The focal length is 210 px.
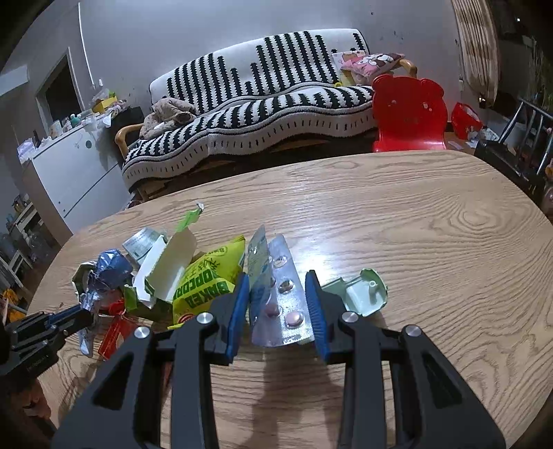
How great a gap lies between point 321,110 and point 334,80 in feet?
1.847

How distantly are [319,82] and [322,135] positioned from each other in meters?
0.574

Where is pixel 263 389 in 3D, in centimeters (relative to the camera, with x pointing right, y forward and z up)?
(-1.0, 12.0, -11.7)

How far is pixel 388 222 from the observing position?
0.699ft

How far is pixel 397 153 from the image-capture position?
0.328 meters

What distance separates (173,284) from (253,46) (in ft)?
4.962

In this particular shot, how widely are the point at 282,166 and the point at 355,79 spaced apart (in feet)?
3.491

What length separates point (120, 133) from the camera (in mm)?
886

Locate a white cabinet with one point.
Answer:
(73, 173)

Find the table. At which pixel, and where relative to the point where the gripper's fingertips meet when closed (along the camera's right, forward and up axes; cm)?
(432, 242), offset (16.0, 4.8, 2.0)

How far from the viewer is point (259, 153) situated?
2.935ft

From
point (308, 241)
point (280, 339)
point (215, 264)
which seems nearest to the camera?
point (280, 339)

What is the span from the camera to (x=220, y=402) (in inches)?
4.49

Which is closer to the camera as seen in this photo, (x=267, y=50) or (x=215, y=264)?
(x=215, y=264)

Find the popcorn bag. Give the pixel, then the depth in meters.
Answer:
(207, 280), 0.147 meters

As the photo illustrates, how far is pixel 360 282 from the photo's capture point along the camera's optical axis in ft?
0.495

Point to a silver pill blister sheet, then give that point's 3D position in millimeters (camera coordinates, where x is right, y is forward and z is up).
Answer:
[283, 304], at (4, 114, -44)

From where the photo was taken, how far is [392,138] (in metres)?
0.711

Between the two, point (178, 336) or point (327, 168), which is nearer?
point (178, 336)

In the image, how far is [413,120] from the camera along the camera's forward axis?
65.7cm

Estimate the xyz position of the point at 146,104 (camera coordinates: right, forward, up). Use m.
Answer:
(-1.089, 1.297, 1.020)
